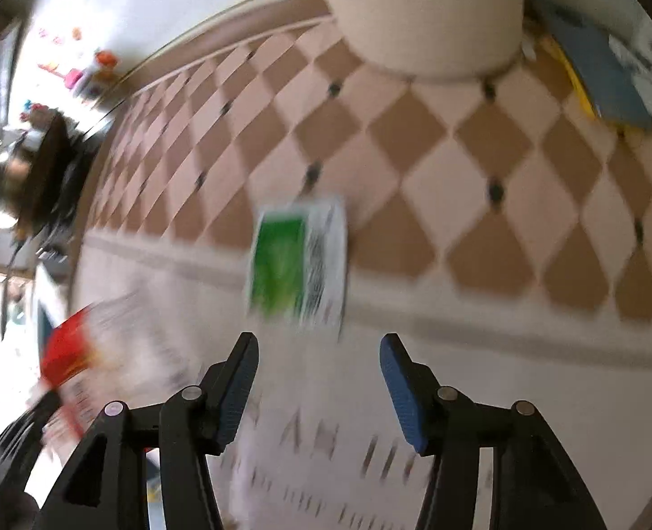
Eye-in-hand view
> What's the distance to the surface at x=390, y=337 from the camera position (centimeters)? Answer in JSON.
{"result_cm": 10.5}
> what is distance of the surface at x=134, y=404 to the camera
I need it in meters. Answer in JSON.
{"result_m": 0.227}
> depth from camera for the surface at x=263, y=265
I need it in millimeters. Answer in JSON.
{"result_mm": 183}
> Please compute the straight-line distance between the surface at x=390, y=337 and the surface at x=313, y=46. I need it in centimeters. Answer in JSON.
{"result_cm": 25.5}
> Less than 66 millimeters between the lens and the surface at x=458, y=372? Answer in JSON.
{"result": false}
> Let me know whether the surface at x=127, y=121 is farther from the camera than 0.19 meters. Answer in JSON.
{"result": true}
